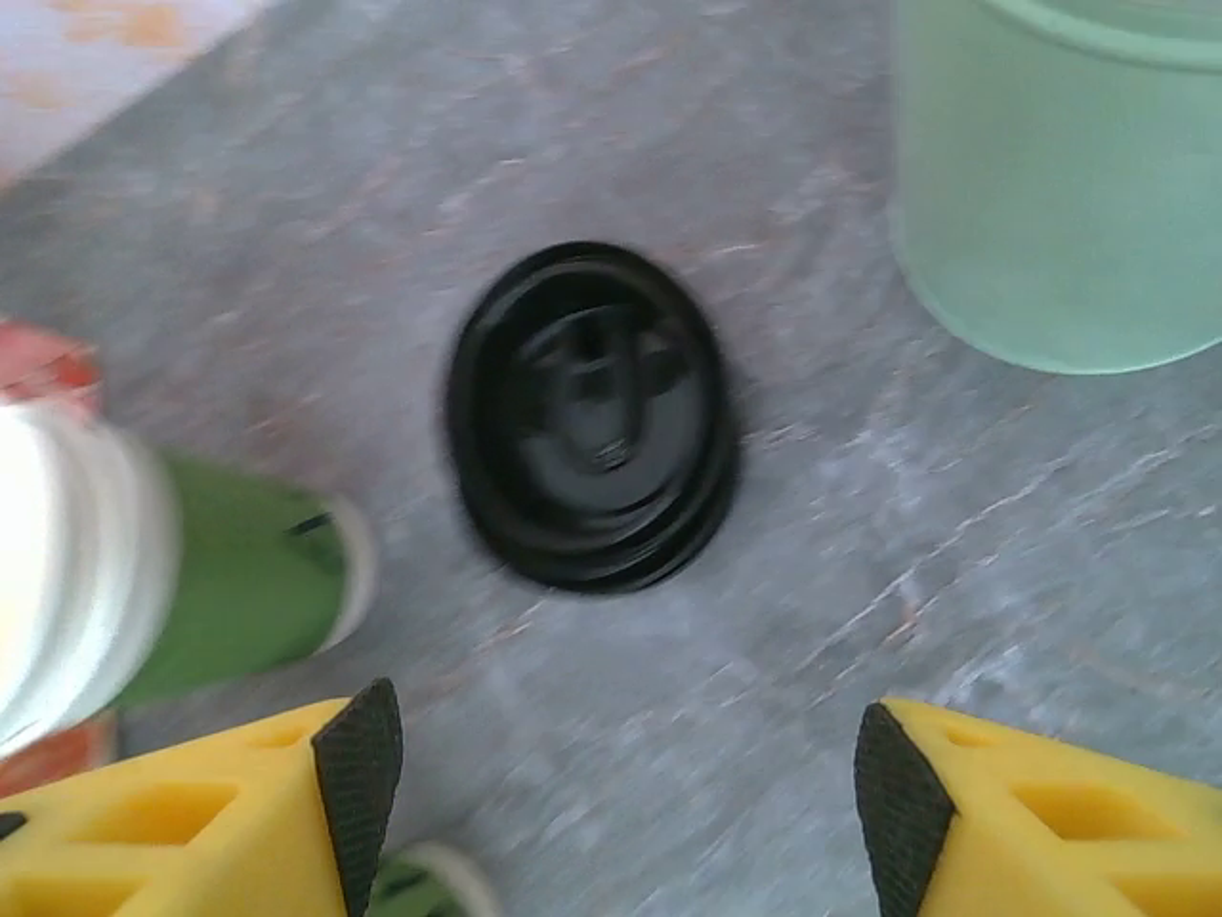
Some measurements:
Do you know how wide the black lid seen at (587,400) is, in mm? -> It's about 83 mm across.
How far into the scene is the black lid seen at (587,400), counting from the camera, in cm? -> 22.1 cm from the camera.
